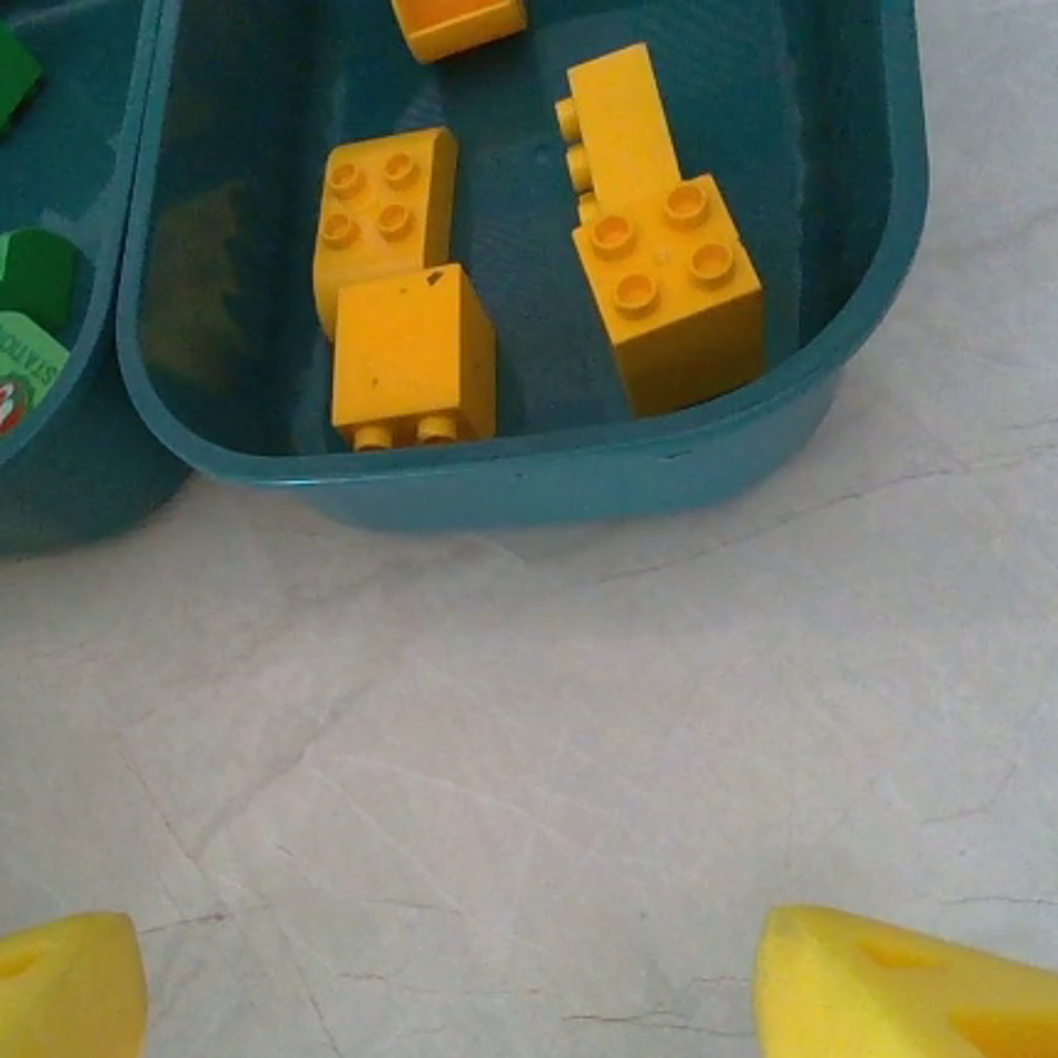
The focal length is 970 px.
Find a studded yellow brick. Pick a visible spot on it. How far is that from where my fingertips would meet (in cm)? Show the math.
Where the fingertips would meet: at (445, 960), depth: about 9.3 cm
Studded yellow brick: at (674, 282), depth: about 20.1 cm
Ahead = object depth - fingertip depth = 20.1 - 9.3 = 10.8 cm
Right of the fingertips: about 4.9 cm
Down from the fingertips: about -10.0 cm
Straight-line distance = sqrt(ahead^2 + right^2 + down^2) = sqrt(10.8^2 + 4.9^2 + (-10.0)^2) = 15.5 cm
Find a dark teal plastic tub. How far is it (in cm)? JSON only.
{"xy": [795, 104], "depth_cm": 24.7}
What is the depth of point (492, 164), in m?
0.274
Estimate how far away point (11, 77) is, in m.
0.337
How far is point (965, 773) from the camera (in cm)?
19.4
